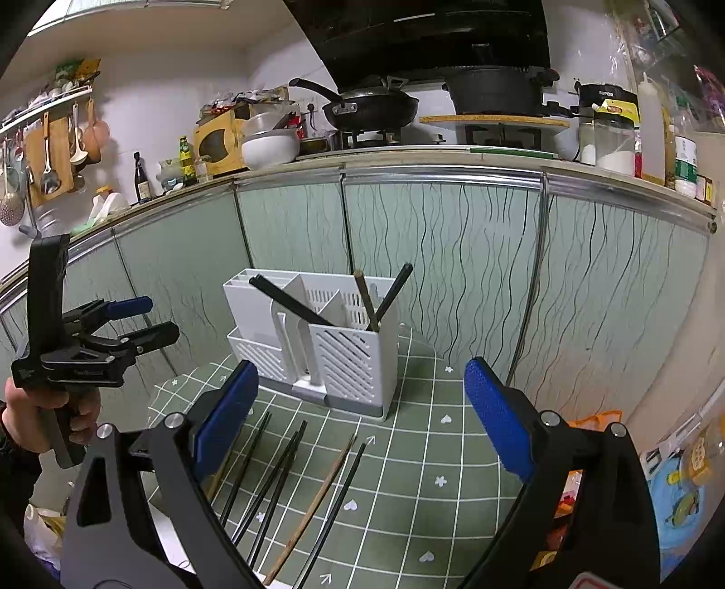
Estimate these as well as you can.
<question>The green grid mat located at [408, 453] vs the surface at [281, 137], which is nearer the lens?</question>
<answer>The green grid mat located at [408, 453] is closer.</answer>
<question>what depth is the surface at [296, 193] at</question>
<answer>Depth: 71.7 cm.</answer>
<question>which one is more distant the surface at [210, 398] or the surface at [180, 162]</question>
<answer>That's the surface at [180, 162].</answer>
